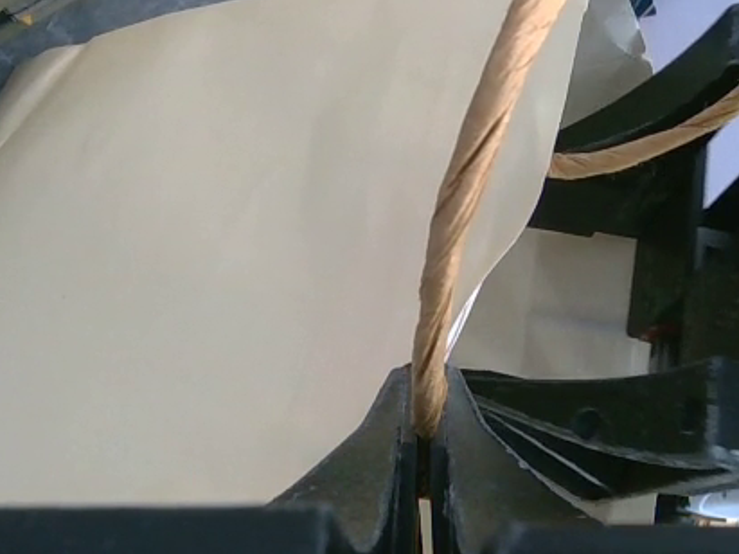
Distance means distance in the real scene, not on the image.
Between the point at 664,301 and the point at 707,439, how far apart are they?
0.267ft

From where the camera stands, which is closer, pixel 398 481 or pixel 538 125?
pixel 398 481

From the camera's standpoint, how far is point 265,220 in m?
0.20

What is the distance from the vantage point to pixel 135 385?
0.644ft

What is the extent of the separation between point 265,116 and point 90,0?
0.623 ft

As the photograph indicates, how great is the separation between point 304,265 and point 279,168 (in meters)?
0.04

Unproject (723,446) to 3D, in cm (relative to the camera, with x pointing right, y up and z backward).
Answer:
(6.9, -3.3, -13.1)

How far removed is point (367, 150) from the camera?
0.631 feet

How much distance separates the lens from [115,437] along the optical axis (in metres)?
0.19

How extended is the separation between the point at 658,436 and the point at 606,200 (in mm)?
100

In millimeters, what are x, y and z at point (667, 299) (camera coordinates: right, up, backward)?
(90, -7, -204)

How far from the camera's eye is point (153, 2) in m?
0.38

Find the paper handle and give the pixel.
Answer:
[468, 180]

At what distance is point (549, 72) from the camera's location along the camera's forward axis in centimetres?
15.9

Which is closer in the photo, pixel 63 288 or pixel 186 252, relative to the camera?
pixel 186 252

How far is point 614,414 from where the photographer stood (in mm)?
163

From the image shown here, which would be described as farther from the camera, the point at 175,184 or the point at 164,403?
the point at 175,184

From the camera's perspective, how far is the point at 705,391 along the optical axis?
0.14m
